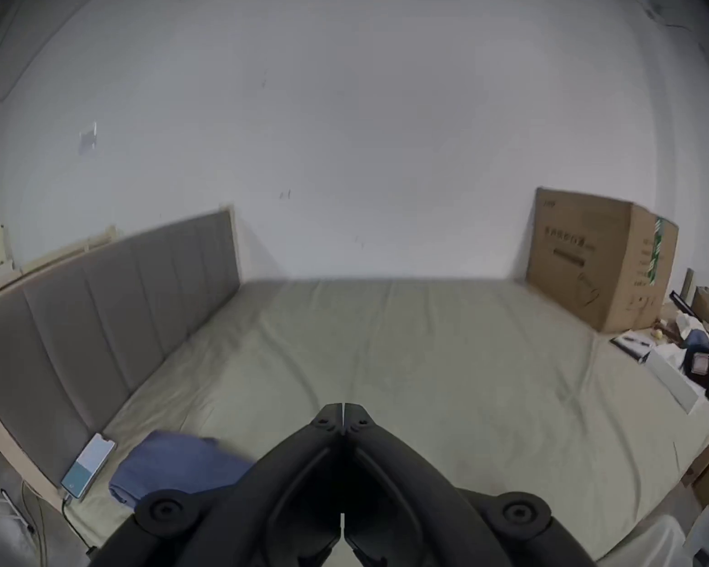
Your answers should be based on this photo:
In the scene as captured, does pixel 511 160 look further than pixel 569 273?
Yes

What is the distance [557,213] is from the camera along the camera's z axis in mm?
941

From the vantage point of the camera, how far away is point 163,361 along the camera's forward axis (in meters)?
0.578

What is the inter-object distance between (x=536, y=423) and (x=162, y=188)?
5.571 feet

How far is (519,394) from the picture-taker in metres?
0.469

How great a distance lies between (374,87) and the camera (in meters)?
0.923

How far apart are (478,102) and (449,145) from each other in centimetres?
29.0

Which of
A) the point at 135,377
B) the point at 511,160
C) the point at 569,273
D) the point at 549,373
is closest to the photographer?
the point at 135,377

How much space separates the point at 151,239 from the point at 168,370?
14.14 inches

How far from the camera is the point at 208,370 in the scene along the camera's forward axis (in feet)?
1.840

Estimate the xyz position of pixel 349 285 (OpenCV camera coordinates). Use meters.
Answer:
(-0.022, 0.008, 1.121)

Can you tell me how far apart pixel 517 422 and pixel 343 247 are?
0.970 metres

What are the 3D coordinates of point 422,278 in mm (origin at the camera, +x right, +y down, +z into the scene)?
(322, -23, 1196)

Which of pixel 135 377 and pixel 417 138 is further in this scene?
pixel 417 138

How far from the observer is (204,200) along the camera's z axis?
1080mm

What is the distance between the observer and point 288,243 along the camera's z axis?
45.95 inches

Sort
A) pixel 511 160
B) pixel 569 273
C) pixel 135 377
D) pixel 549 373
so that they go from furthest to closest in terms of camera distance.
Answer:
1. pixel 511 160
2. pixel 569 273
3. pixel 549 373
4. pixel 135 377

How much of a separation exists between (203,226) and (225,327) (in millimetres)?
384

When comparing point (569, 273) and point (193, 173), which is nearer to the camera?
point (569, 273)

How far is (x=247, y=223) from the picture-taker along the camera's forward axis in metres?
1.130

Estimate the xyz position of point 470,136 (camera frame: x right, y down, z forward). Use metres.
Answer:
(0.534, -0.681, 0.998)

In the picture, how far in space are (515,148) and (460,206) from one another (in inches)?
17.15

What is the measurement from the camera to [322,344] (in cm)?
69.0
